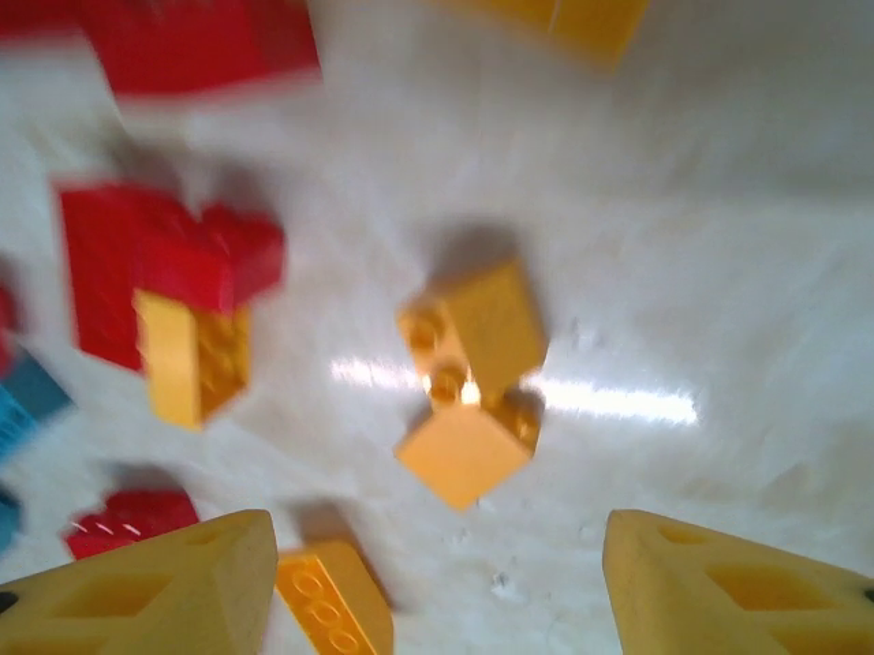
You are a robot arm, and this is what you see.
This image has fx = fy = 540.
If the centre marker had to be moved to sit on the orange-yellow brick seen at [195, 351], should the marker go right or left?
=> left
After turning the picture upside down, would the orange-yellow brick seen at [195, 351] end up nearer the bottom edge than the red lego seen at [161, 48]?
=> no
If this photo is mirrored horizontally, which side of the red lego seen at [161, 48] will the yellow brick seen at [325, 586] be on, right or left?
=> left
Rebuilding this photo as paper cutout layers, should the red lego seen at [161, 48] be placed behind the yellow brick seen at [325, 586]?
=> no
From the camera's viewpoint, should the yellow brick seen at [325, 586] be moved left or right to close the sideways gap to the red lego seen at [161, 48]?
=> left
If a vertical line through the gripper splits the frame and I delete the piece lacking the orange-yellow brick seen at [195, 351], is it the right or left piece that gets deleted?
=> right
